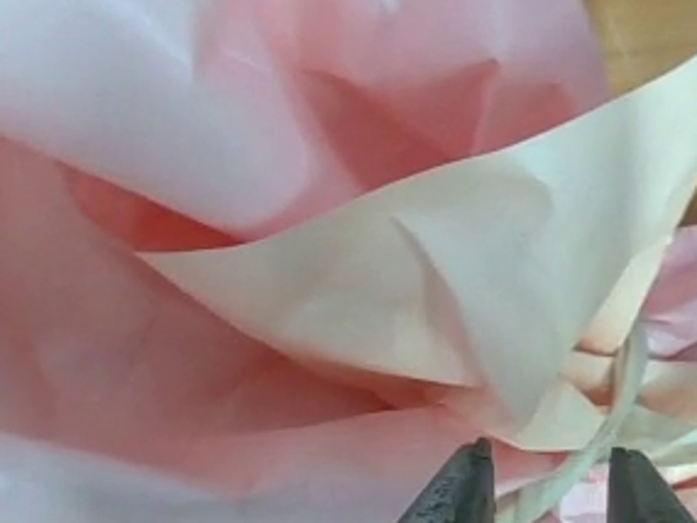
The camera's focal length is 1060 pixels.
- measured depth of the spot at pixel x=199, y=52: 133 millimetres.
- the spot at pixel x=546, y=108 camera distance: 150 millimetres.
- the spot at pixel x=265, y=98 z distance from camera: 137 millimetres.
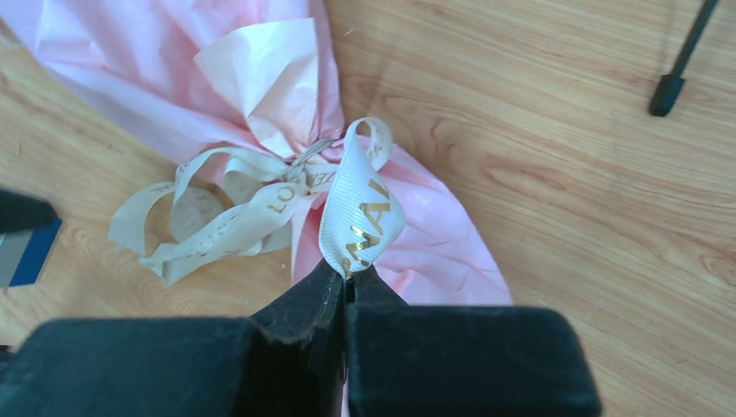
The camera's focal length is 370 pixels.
- measured depth of the spot at pixel x=659, y=243: 210 millimetres.
- the spot at pixel x=463, y=193 camera distance: 240 millimetres.
- the spot at pixel x=494, y=282 z distance from camera: 189 millimetres.
